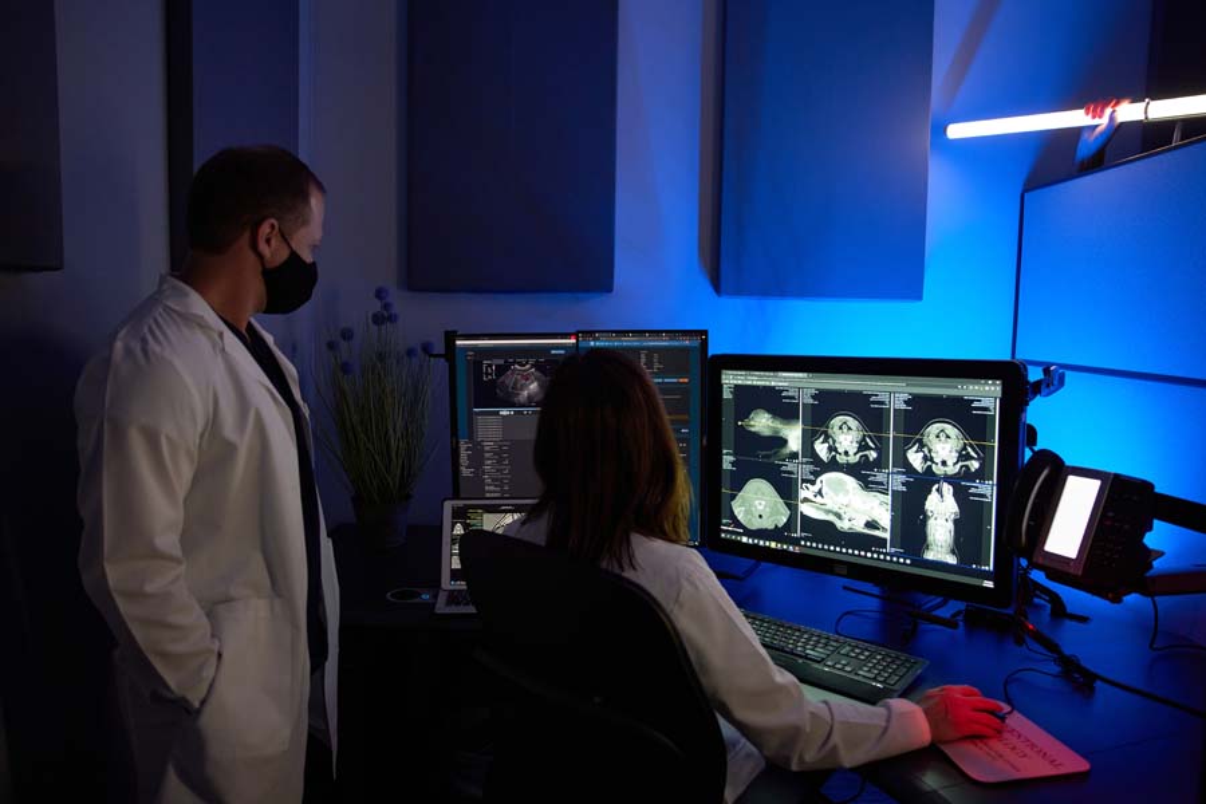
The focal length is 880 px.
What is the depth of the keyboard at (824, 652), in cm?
153.4
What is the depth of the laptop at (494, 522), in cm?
202.7
